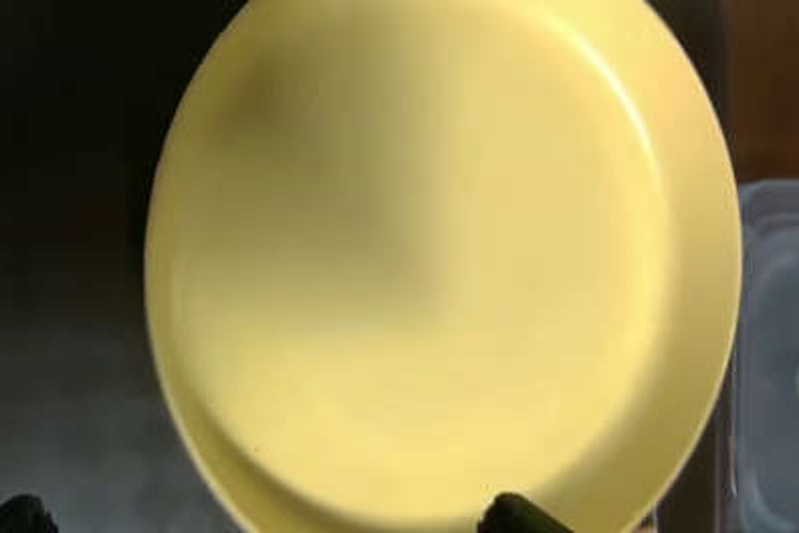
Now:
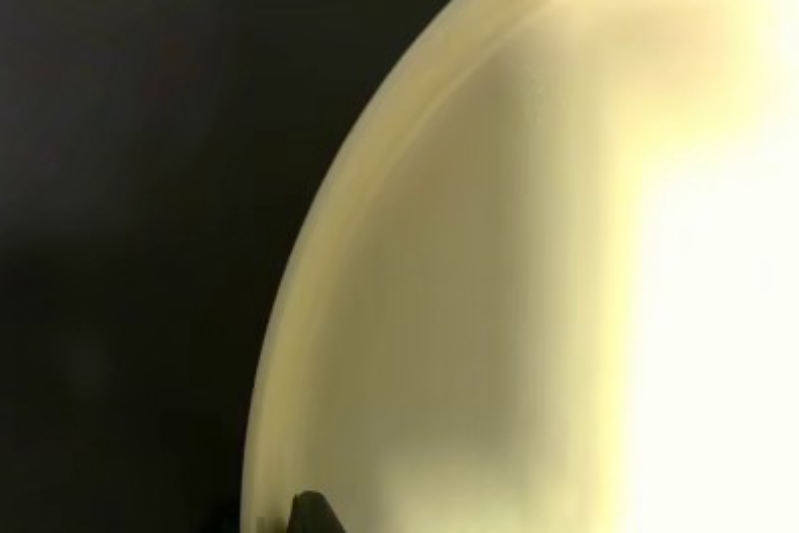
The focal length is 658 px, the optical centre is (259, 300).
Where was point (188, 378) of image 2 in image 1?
[100, 286]
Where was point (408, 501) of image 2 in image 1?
[238, 343]
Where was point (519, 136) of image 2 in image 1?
[277, 126]
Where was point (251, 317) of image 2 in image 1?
[132, 247]
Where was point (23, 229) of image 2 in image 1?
out of view
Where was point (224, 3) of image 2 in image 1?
[94, 68]
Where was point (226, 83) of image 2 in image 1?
[101, 114]
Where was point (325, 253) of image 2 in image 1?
[171, 205]
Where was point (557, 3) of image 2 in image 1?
[288, 48]
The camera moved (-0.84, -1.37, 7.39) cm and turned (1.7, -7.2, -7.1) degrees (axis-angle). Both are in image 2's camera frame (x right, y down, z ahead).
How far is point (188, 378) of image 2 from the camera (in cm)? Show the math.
In image 1: (100, 286)
Lens distortion: small
Corrected for the turn = (100, 286) rotated by (-1.7, 7.2, 7.1) degrees = (187, 292)
Disparity in y = 292 − 378 = -86 px
Pixels from centre = 292 − 300 = -8 px
Depth = (focal length × move down − pixels from centre × move ahead) / disparity = (658 × (-1.37) − (-8) × 7.39) / (-86) = (-901.46 − (-59.12)) / (-86) = -842.34 / (-86) = 9.8 cm
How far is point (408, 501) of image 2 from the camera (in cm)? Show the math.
In image 1: (238, 343)
Lens distortion: small
Corrected for the turn = (238, 343) rotated by (-1.7, 7.2, 7.1) degrees = (314, 365)
Disparity in y = 365 − 501 = -136 px
Pixels from centre = 365 − 300 = 65 px
Depth = (focal length × move down − pixels from centre × move ahead) / disparity = (658 × (-1.37) − 65 × 7.39) / (-136) = (-901.46 − 480.35) / (-136) = -1381.81 / (-136) = 10.2 cm
